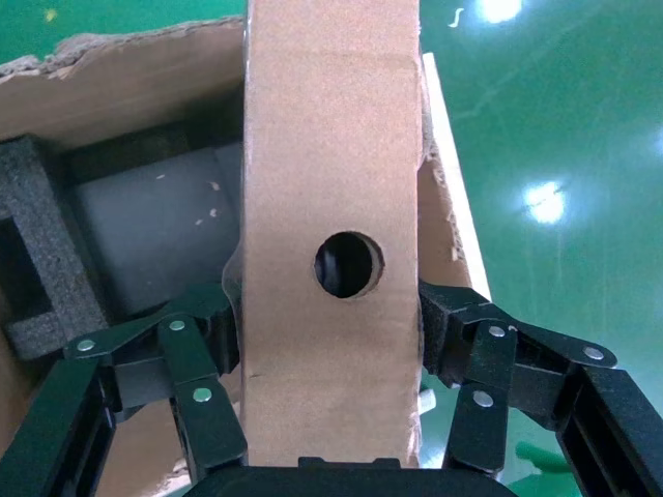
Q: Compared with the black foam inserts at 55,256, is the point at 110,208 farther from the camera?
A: yes
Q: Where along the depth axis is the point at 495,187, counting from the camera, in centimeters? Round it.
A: Maybe 69 centimeters.
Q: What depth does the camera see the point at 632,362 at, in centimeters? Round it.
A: The depth is 83 centimeters.
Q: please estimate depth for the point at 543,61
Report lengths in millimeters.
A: 686 millimeters.
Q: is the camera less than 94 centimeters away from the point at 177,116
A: yes
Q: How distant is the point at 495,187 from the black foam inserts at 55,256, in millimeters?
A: Roughly 585 millimeters in a straight line.
